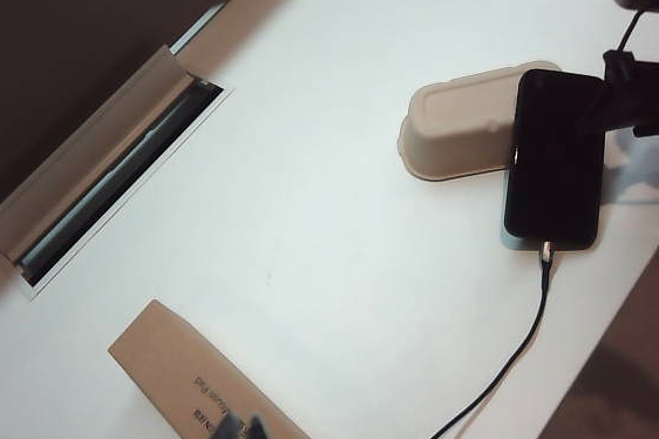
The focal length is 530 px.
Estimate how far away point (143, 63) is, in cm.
80.5
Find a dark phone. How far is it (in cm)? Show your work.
Position in the image: (554, 196)
Edges: (549, 239), (565, 73)
Size in pixels = √((565 − 549)² + (239 − 73)²) = 167 px
Physical size ≈ 16.1 cm
Distance = focal length × physical size / size in pixels = 530 × 16.1 / 167 = 51.1 cm
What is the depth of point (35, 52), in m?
0.68
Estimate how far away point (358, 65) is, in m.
0.71
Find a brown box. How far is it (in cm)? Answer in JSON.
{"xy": [191, 383], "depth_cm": 47.2}
